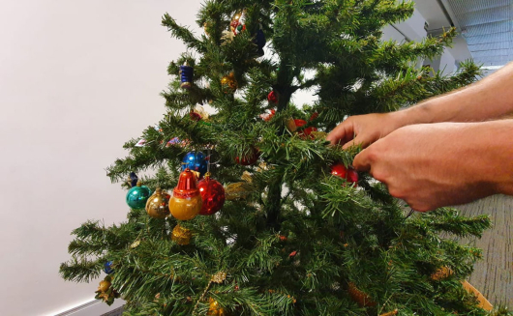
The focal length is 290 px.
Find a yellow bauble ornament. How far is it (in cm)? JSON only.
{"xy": [186, 197], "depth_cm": 47.2}
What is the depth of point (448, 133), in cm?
35.0
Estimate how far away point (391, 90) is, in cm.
52.4
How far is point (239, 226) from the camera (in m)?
0.610
